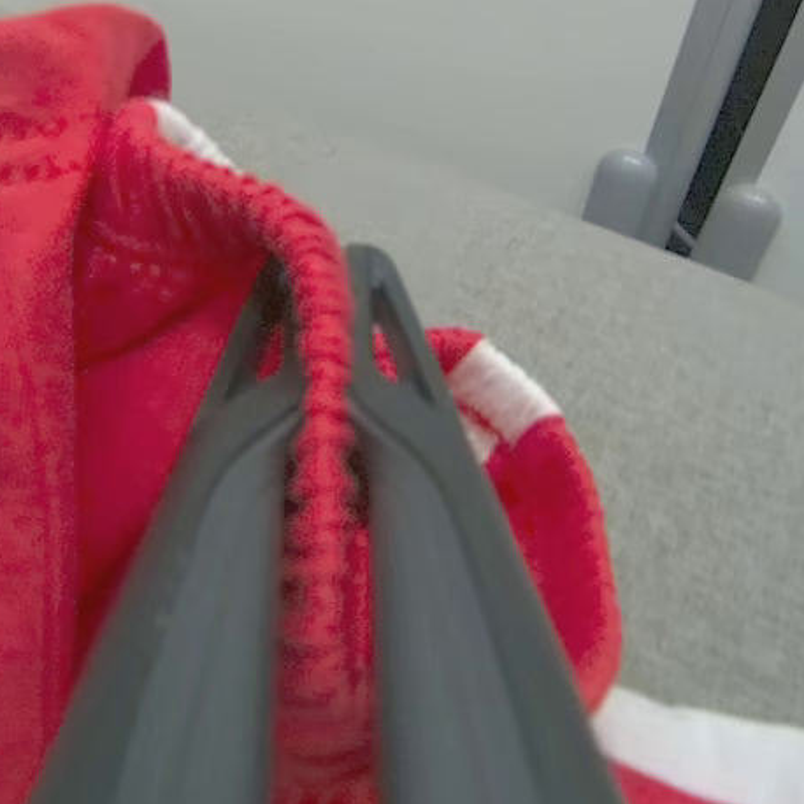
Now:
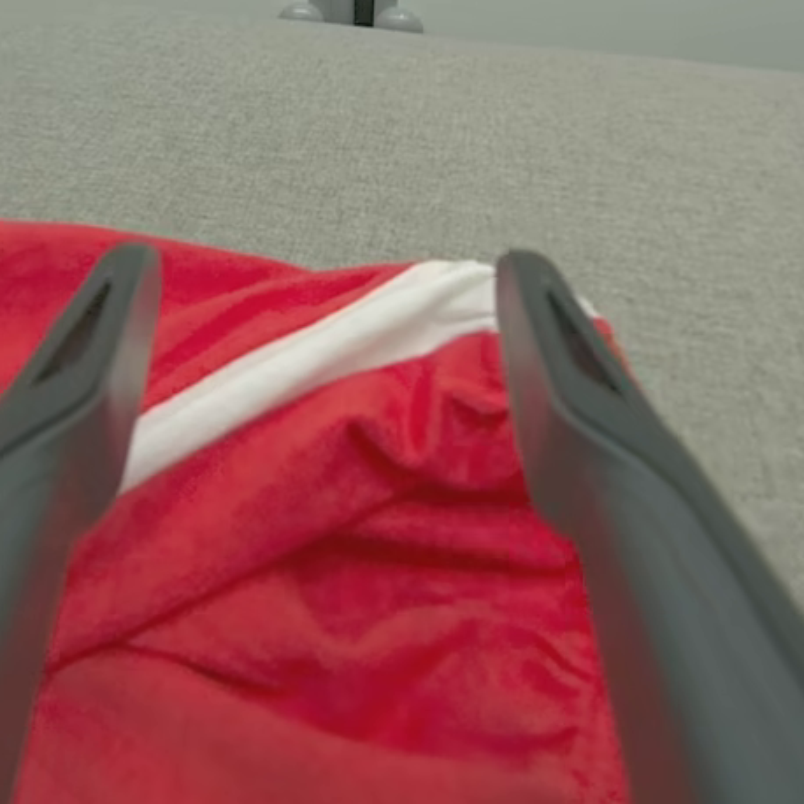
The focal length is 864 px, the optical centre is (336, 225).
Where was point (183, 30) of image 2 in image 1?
[567, 291]
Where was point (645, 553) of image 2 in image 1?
on the gripper
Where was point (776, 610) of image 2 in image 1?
on the gripper
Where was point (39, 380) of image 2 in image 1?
on the gripper
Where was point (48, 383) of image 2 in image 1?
on the gripper
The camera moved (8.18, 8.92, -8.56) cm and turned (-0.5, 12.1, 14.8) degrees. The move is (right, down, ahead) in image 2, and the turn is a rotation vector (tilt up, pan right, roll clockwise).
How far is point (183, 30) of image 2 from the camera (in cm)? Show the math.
Match in image 1: (567, 291)
Lens distortion: small
Without the rotation = (567, 291) rotated by (0.5, -12.1, -14.8) degrees = (389, 245)
Shift in y = 245 - 30 = 215 px
Pixels from centre = 245 - 225 = 20 px
Depth = (focal length * move down - pixels from centre * move ahead) / shift = (864 * 8.92 - 20 * (-8.56)) / 215 = (7706.88 - (-171.2)) / 215 = 7878.08 / 215 = 36.6 cm
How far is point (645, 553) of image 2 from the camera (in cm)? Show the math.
Match in image 1: it moves with the camera, so can't triangulate
Estimated depth: about 7.0 cm
